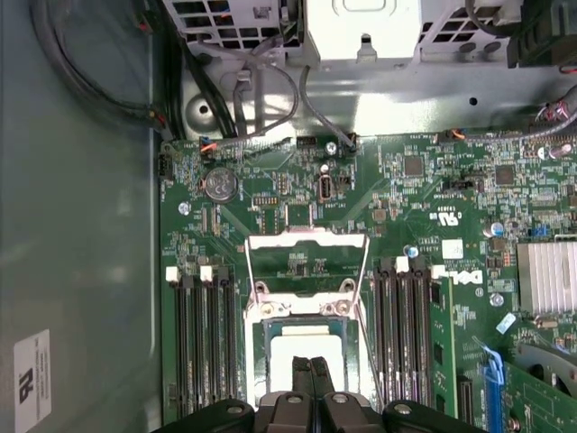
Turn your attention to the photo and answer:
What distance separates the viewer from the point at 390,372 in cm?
21.8

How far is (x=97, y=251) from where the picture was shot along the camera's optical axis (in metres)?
0.161

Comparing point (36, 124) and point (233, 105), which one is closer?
point (36, 124)

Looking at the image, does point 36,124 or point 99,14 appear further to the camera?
point 99,14

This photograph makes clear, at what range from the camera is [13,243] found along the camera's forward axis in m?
0.112

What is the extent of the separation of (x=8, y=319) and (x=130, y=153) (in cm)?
11.1

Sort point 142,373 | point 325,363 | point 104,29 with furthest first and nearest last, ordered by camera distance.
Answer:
point 142,373 → point 104,29 → point 325,363

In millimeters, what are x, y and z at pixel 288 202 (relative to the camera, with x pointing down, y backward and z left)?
(-12, -227, 1)

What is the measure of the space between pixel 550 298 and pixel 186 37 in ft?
0.901

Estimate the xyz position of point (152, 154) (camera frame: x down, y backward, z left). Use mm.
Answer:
(-41, -222, 85)

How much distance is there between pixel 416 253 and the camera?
21.7cm

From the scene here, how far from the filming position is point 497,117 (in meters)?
0.241

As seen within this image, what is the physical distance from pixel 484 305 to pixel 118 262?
21.5 cm

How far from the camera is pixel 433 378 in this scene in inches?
8.40

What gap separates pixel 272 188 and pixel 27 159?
0.133 metres

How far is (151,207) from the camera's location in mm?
221

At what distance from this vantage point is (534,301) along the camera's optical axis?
21.0 cm
